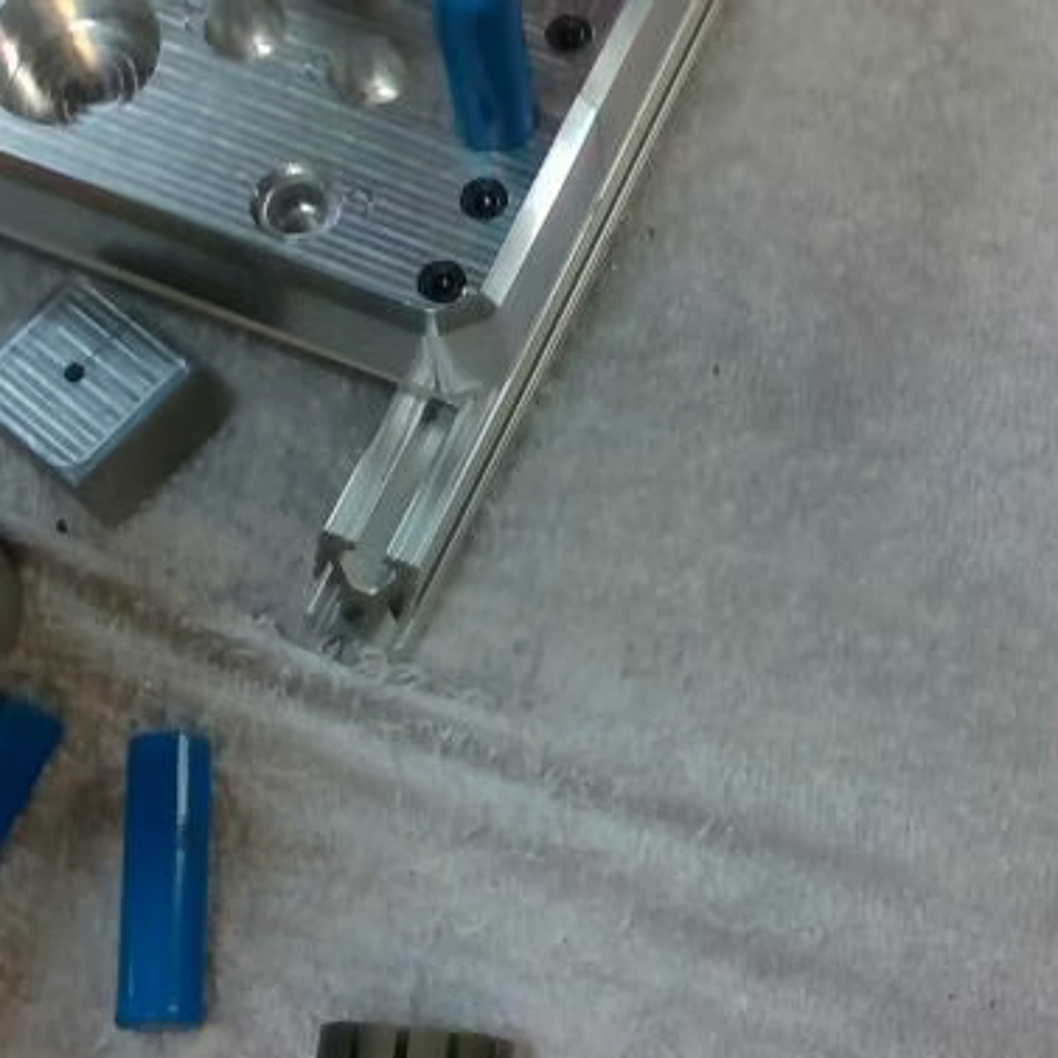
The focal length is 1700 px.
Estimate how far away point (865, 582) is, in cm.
40.8
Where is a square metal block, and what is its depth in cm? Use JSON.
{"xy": [85, 385], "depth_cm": 39.2}
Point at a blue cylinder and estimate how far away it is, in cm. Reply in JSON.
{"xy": [166, 854], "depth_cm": 37.4}
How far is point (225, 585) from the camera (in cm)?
40.8
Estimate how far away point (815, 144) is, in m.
0.44
